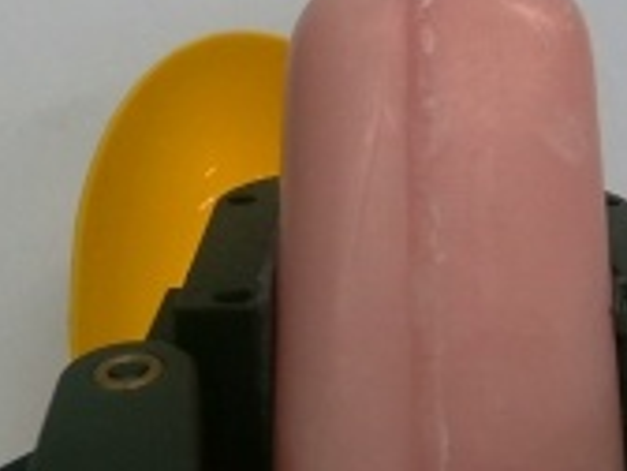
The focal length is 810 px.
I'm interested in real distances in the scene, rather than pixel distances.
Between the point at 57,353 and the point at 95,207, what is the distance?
59mm

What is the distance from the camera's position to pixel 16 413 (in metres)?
0.184

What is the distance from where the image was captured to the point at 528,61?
0.067 meters

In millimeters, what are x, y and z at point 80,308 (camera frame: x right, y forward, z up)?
(-39, 138, -12)

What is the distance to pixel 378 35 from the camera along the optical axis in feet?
0.220

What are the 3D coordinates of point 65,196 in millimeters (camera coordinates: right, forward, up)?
(-62, 209, 10)

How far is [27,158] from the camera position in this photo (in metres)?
0.213

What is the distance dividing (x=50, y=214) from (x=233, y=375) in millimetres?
142

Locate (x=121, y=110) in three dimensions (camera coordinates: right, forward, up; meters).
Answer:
(-0.035, 0.153, 0.023)

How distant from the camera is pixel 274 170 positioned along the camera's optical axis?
0.178 meters

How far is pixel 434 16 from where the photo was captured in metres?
0.067

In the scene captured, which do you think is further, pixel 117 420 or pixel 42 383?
pixel 42 383

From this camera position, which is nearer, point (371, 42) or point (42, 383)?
point (371, 42)

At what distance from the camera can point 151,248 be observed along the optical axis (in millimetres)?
162

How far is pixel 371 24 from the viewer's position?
0.068 m

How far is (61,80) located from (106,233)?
0.300ft

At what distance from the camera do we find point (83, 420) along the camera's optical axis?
0.231ft

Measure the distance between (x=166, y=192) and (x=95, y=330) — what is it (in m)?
0.034

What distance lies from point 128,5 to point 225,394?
7.19 inches

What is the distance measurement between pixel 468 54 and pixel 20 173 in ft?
0.554
